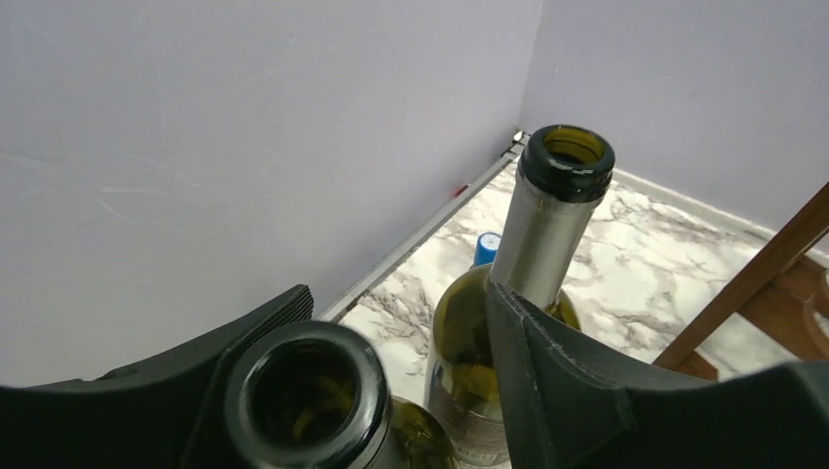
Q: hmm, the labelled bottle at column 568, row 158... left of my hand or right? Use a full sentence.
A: Measured against the claw, the labelled bottle at column 568, row 158 lies right.
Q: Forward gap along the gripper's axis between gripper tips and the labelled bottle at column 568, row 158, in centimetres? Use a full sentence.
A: The labelled bottle at column 568, row 158 lies ahead of the gripper tips, along the gripper axis, by 2.1 cm.
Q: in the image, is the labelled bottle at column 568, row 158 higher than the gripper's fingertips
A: Yes.
